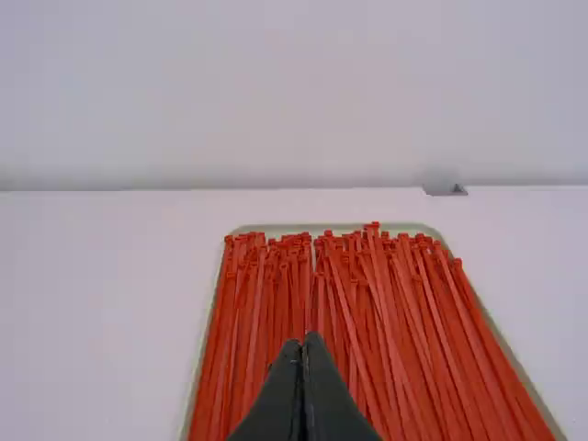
**Question:** From this vantage point, how far off is the spot at pixel (456, 265) (centimetres)?
**Answer:** The spot at pixel (456, 265) sits about 38.7cm away.

**Question:** closest to cam between the spot at pixel (290, 150) and the spot at pixel (296, 42)?
**Answer:** The closer one is the spot at pixel (296, 42).

**Question:** If I'm looking through this camera, how far away is the spot at pixel (561, 73) (centimetres)?
**Answer:** Roughly 51.5cm from the viewpoint.

**Question:** Checking: how far is the spot at pixel (564, 264) from my camera right now (centimetres)?
**Answer:** I'd say 41.2cm.

**Question:** what is distance of the spot at pixel (198, 196) to the camera
(in centimetres)
**Answer:** Roughly 53.8cm.

